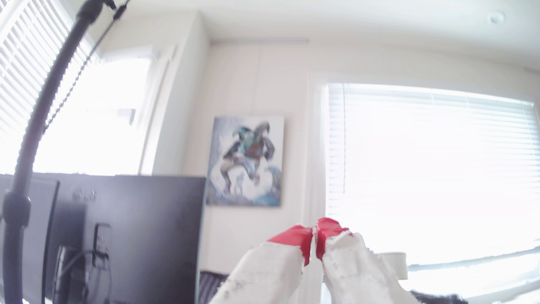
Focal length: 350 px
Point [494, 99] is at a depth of 139 centimeters.
